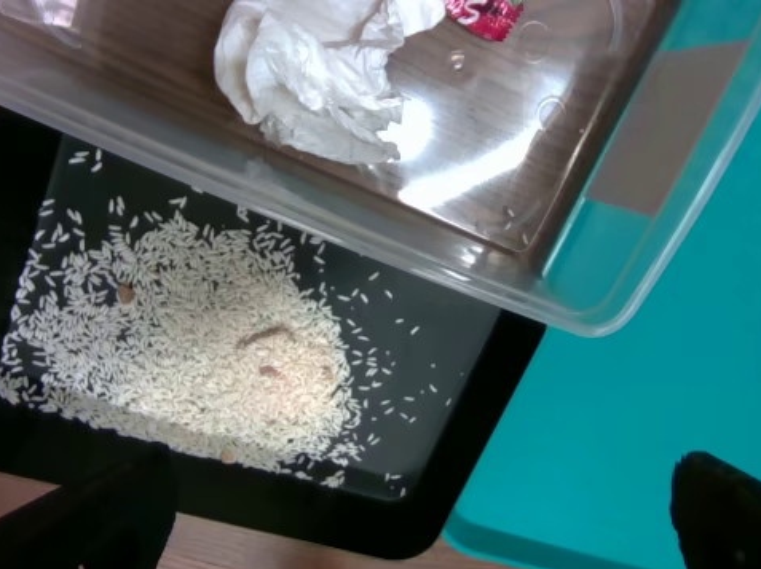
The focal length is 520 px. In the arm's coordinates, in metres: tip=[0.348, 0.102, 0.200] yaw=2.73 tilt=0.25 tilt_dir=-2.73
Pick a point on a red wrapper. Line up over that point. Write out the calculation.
Red wrapper: pixel (487, 23)
Where the gripper would land: (363, 251)
Gap right in the picture ≈ 0.063 m
Gap up in the picture ≈ 0.117 m
Picture right, in the arm's axes = (cos(yaw), sin(yaw)) = (cos(2.73), sin(2.73)) = (-0.916, 0.400)
Picture up, in the arm's axes = (-sin(yaw), cos(yaw)) = (-0.400, -0.916)
Move = gap right · picture right + gap up · picture up = 0.063 · (-0.916, 0.400) + 0.117 · (-0.400, -0.916) = (-0.105, -0.082) m
Goal = tip + move = (0.348, 0.102) + (-0.105, -0.082) = (0.243, 0.020) m
Length of the move = √((-0.105)² + (-0.082)²) = 0.133 m
Lined up before moving (within 0.02 m)? 0.133 ≥ 0.02, so no
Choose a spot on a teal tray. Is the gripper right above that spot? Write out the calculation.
Teal tray: pixel (757, 372)
Where the gripper would land: (363, 251)
Gap right in the picture ≈ 0.273 m
Gap up in the picture ≈ -0.093 m
Picture right, in the arm's axes = (cos(yaw), sin(yaw)) = (cos(2.73), sin(2.73)) = (-0.916, 0.400)
Picture up, in the arm's axes = (-sin(yaw), cos(yaw)) = (-0.400, -0.916)
Move = gap right · picture right + gap up · picture up = 0.273 · (-0.916, 0.400) + (-0.093) · (-0.400, -0.916) = (-0.213, 0.194) m
Goal = tip + move = (0.348, 0.102) + (-0.213, 0.194) = (0.135, 0.296) m
Length of the move = √((-0.213)² + 0.194²) = 0.288 m
Lined up (within 0.02 m)? 0.288 ≥ 0.02, so no
